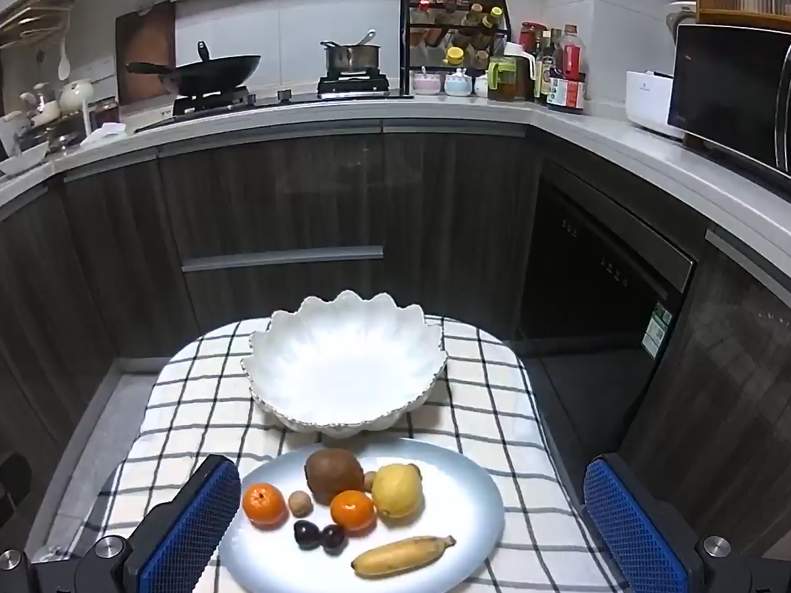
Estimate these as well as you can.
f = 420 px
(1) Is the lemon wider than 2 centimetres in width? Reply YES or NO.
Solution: YES
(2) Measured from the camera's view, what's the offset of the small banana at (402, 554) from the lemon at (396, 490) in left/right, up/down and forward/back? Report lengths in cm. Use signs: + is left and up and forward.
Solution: [-1, -6, -4]
